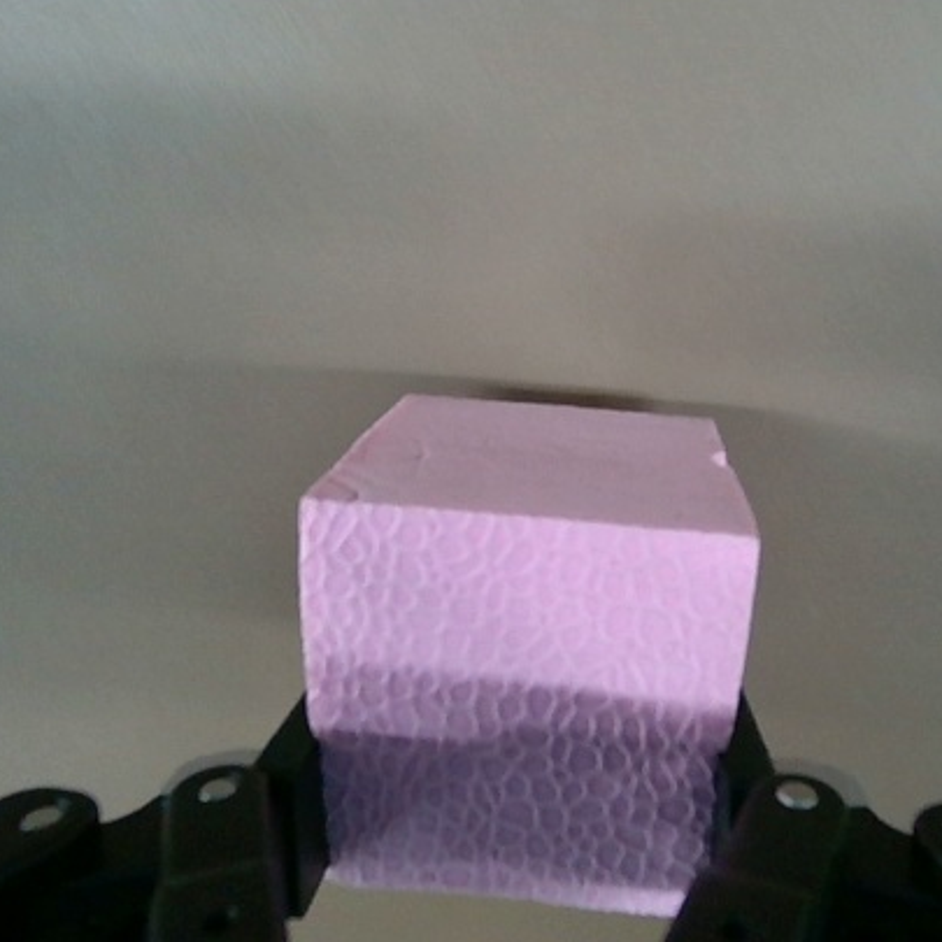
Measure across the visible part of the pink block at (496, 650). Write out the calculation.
Physical size: about 5.7 cm
Edge pixels: (303, 634), (741, 672)
Size in the image = sqrt((741 - 303)^2 + (672 - 634)^2) = 440 px
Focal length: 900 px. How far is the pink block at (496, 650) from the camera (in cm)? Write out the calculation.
Distance = focal length * physical size / size in the image = 900 * 5.7 / 440 = 11.7 cm
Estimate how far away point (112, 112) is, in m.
0.182
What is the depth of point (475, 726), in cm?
11.8
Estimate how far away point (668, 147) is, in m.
0.179
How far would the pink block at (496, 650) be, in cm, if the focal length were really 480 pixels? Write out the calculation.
Distance = focal length * physical size / size in the image = 480 * 5.7 / 440 = 6.2 cm
